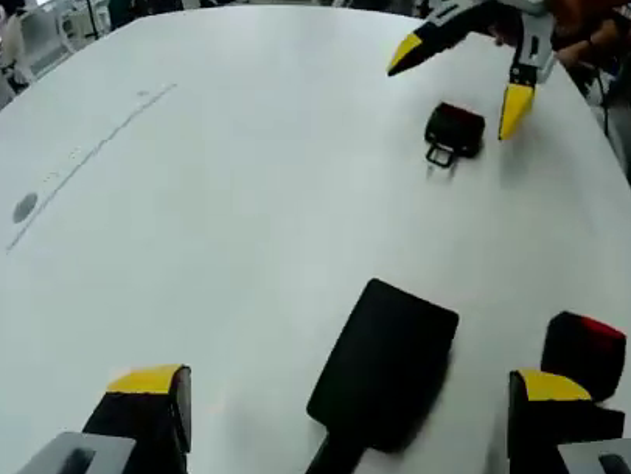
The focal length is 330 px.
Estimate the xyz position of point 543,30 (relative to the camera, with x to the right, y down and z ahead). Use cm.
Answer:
(19.3, -17.5, 18.9)

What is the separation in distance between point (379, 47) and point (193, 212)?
1.275 feet

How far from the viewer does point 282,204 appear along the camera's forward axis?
23.9cm

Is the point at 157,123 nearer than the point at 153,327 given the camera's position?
No

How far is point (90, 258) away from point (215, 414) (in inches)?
6.15

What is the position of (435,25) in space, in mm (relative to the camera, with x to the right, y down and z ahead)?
(111, -199, 248)

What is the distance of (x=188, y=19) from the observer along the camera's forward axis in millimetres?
657

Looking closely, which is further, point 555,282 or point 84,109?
point 84,109

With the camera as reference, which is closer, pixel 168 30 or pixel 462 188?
pixel 462 188

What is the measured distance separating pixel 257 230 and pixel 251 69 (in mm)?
282

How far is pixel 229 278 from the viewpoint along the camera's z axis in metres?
0.202

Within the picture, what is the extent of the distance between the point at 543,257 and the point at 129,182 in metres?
0.347

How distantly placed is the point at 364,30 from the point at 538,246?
48.7 cm

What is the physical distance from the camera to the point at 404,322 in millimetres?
148

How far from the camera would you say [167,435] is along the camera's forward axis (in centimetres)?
6.7

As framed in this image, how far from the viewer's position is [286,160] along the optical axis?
0.270 m

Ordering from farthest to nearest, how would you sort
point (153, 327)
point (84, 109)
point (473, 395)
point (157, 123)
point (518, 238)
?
point (84, 109) > point (157, 123) > point (518, 238) > point (153, 327) > point (473, 395)

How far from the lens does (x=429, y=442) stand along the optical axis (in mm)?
136

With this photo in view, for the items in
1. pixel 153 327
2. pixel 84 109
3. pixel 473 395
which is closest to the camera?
pixel 473 395

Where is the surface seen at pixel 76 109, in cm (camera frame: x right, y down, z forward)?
(-37.6, -18.5, 38.2)

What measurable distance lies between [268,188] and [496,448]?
9.14 inches

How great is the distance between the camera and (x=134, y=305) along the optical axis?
191 millimetres

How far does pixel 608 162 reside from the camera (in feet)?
0.864
